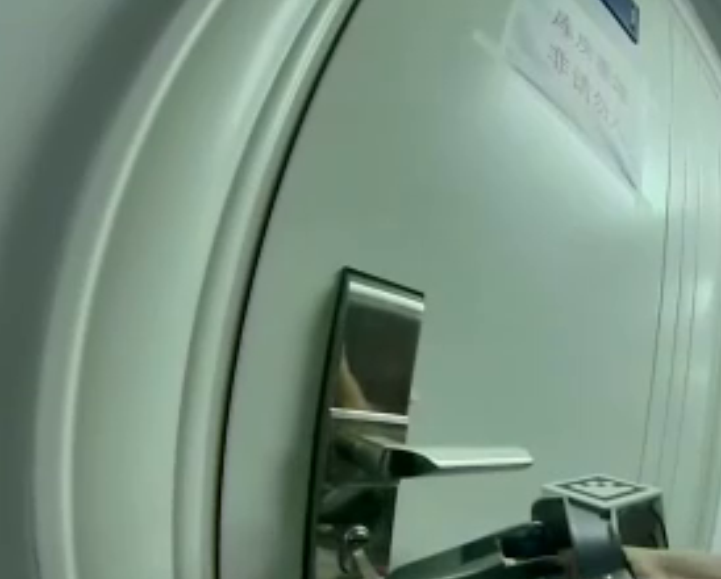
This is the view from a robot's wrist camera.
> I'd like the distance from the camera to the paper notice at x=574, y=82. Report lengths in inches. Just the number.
18.0
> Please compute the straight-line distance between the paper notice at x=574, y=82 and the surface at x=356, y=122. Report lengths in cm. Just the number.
32.4
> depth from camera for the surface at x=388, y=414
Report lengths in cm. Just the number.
29.0
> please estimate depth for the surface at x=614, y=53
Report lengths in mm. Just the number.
519
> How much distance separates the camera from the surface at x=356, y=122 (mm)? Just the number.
325
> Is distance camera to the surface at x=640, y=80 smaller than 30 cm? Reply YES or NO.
NO
